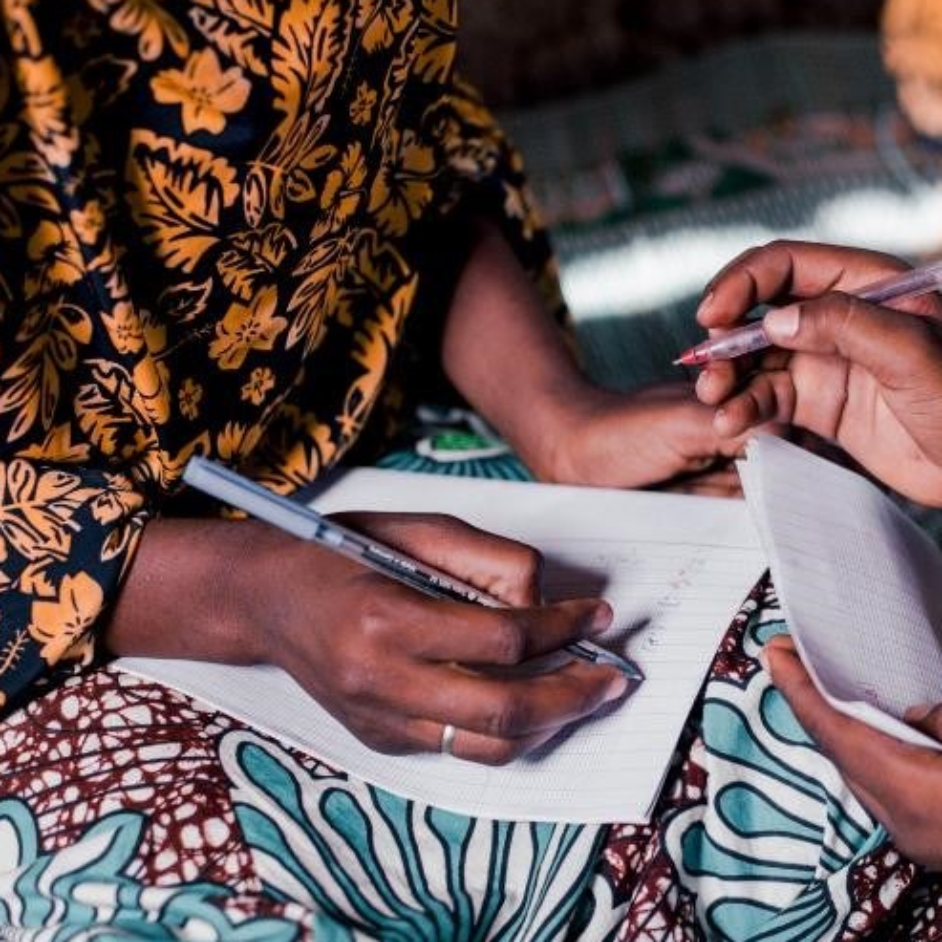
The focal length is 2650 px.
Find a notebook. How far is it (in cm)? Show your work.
Location: (581, 556)
Endpoints: (128, 671), (759, 574)
Size in the image = sqrt((759 - 128)^2 + (671 - 574)^2) = 638 px
Real size: about 18.7 cm
Depth = focal length * real size / size in the image = 2650 * 18.7 / 638 = 77.7 cm
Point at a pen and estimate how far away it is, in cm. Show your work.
Location: (362, 547)
Endpoints: (186, 471), (641, 677)
Size in the image = sqrt((641 - 186)^2 + (677 - 471)^2) = 499 px
Real size: about 13.7 cm
Depth = focal length * real size / size in the image = 2650 * 13.7 / 499 = 72.8 cm
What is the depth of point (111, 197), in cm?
72.5
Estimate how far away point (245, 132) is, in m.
0.738
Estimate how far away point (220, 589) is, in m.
0.747
